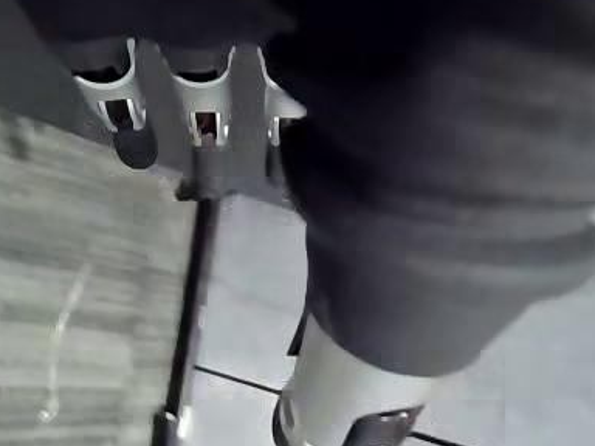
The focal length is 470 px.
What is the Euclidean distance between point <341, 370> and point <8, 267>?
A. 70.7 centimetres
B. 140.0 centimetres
A.

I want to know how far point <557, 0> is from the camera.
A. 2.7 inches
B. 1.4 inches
B.

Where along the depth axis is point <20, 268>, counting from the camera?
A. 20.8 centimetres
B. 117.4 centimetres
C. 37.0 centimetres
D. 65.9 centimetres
D.

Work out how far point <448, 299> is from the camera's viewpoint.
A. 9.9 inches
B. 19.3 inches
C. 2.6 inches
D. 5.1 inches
C.

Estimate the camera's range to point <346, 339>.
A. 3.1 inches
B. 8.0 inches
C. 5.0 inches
A.

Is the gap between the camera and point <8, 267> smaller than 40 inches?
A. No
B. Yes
B.

